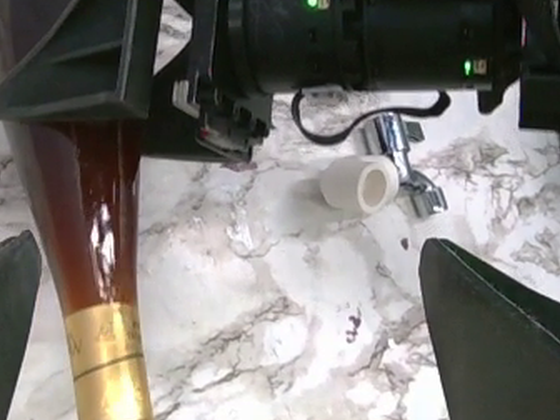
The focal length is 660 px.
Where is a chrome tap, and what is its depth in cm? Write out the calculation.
Position in the image: (389, 135)
Edge pixels: (385, 114), (421, 217)
Span in pixels = sqrt((421 - 385)^2 + (217 - 114)^2) = 109 px
Real span: about 8.5 cm
Depth = focal length * real span / span in pixels = 660 * 8.5 / 109 = 51.5 cm
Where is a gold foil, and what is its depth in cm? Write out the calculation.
Position in the image: (114, 410)
Edge pixels: (76, 397), (147, 385)
Span in pixels = sqrt((147 - 76)^2 + (397 - 385)^2) = 72 px
Real span: about 2.7 cm
Depth = focal length * real span / span in pixels = 660 * 2.7 / 72 = 24.8 cm
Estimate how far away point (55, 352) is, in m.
0.338
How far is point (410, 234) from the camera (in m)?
0.495
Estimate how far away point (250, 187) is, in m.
0.433
